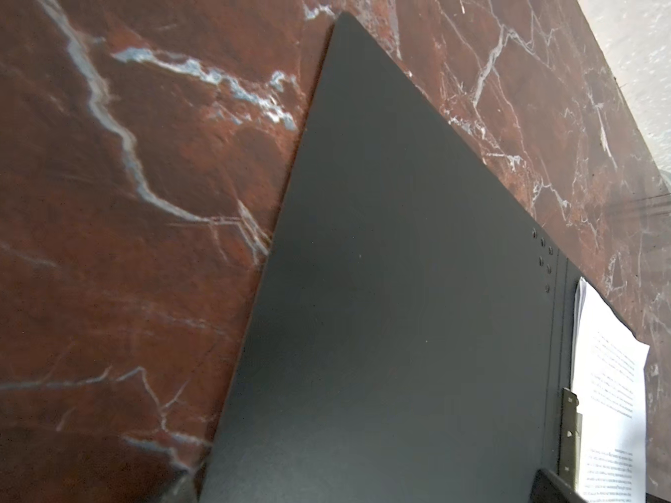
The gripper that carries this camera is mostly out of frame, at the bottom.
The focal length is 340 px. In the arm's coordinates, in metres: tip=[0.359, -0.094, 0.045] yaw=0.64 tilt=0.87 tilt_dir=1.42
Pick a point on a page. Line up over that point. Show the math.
Page: pixel (609, 352)
Where the gripper would land: (299, 458)
Offset right in the image ~ 0.356 m
Offset up in the image ~ 0.023 m
Image right, in the arm's axes = (cos(yaw), sin(yaw)) = (cos(0.64), sin(0.64)) = (0.802, 0.597)
Image up, in the arm's axes = (-sin(yaw), cos(yaw)) = (-0.597, 0.802)
Move = offset right * image right + offset up * image up = 0.356 * (0.802, 0.597) + 0.023 * (-0.597, 0.802) = (0.272, 0.231) m
Target = tip + move = (0.359, -0.094) + (0.272, 0.231) = (0.631, 0.137) m
Length of the move = sqrt(0.272**2 + 0.231**2) = 0.357 m
Lined up to begin with (within 0.02 m)? 0.357 >= 0.02, so no
